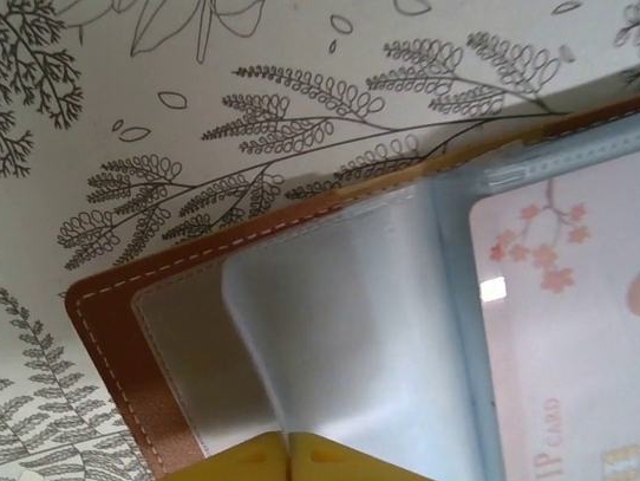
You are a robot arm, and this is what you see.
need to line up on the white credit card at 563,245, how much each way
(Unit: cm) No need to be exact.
right by 5 / up by 4
